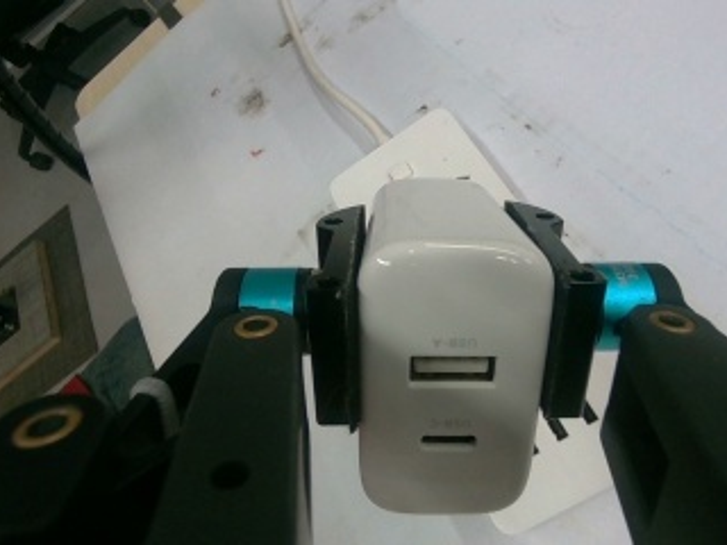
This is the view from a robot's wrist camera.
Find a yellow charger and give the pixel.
I don't see the yellow charger anywhere in the frame.
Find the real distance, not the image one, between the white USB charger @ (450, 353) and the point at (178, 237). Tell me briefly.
Close to 353 mm.
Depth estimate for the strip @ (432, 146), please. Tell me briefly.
282 mm, roughly.
